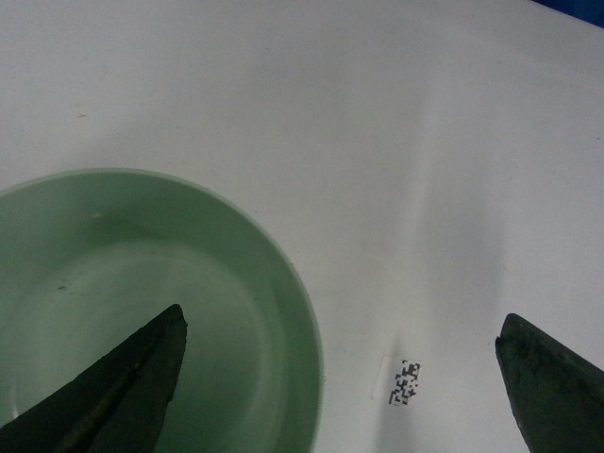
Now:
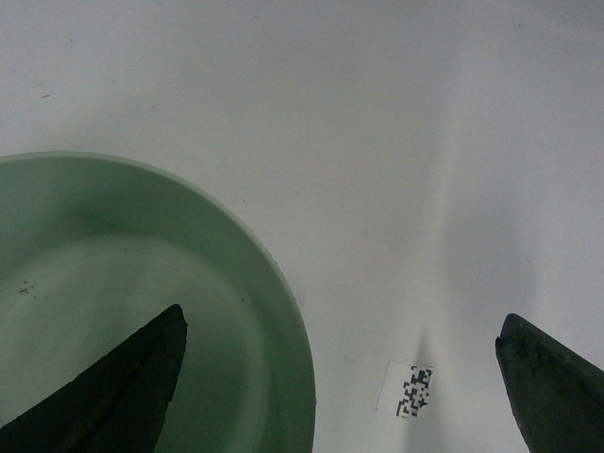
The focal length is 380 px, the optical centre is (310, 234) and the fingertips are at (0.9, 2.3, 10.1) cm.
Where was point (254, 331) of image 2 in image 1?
[265, 327]
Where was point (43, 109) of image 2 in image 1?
[80, 128]
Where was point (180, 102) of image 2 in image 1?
[201, 122]
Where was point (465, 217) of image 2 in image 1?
[444, 221]
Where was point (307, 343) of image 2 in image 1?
[318, 337]
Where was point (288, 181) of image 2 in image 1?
[295, 192]
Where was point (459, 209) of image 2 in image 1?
[438, 213]
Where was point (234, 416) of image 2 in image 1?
[246, 403]
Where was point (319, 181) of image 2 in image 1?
[321, 191]
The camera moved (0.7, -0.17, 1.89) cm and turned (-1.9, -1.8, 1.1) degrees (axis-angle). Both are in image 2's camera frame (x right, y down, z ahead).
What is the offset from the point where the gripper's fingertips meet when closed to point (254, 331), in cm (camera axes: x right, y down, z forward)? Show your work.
In image 1: (265, 327)
Lens distortion: small
Corrected for the turn = (265, 327) rotated by (1.9, 1.8, -1.1) degrees = (279, 314)
Disparity in x = 279 − 254 = 25 px
Pixels from centre = 279 − 310 = -31 px
Depth = (focal length × move right − pixels from centre × move ahead) ÷ disparity = (380 × 0.7 − (-31) × 1.89) ÷ 25 = (266 − (-58.59)) ÷ 25 = 324.59 ÷ 25 = 13.0 cm
Right of the camera = (x − centre x) × depth ÷ focal length = (254 − 310) × 13.0 ÷ 380 = -1.9 cm
Down from the camera = (y − centre y) × depth ÷ focal length = (331 − 234) × 13.0 ÷ 380 = 3.3 cm
From the fingertips = (right, down, depth) − fingertips = (-1.9, 3.3, 13.0) − (0.9, 2.3, 10.1) = (-2.8, 1.0, 2.9) cm
Would the fingertips close on that exact spot? no
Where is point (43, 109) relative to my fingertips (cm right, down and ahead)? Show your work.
In image 1: (80, 128)
Lens distortion: small
Corrected for the turn = (80, 128) rotated by (1.9, 1.8, -1.1) degrees = (92, 121)
Disparity in x = 92 − 43 = 49 px
Pixels from centre = 92 − 310 = -218 px
Depth = (focal length × move right − pixels from centre × move ahead) ÷ disparity = (380 × 0.7 − (-218) × 1.89) ÷ 49 = (266 − (-412.02)) ÷ 49 = 678.02 ÷ 49 = 13.8 cm
Right of the camera = (x − centre x) × depth ÷ focal length = (43 − 310) × 13.8 ÷ 380 = -9.7 cm
Down from the camera = (y − centre y) × depth ÷ focal length = (109 − 234) × 13.8 ÷ 380 = -4.5 cm
From the fingertips = (right, down, depth) − fingertips = (-9.7, -4.5, 13.8) − (0.9, 2.3, 10.1) = (-10.6, -6.8, 3.7) cm
Would the fingertips close on that exact spot? no
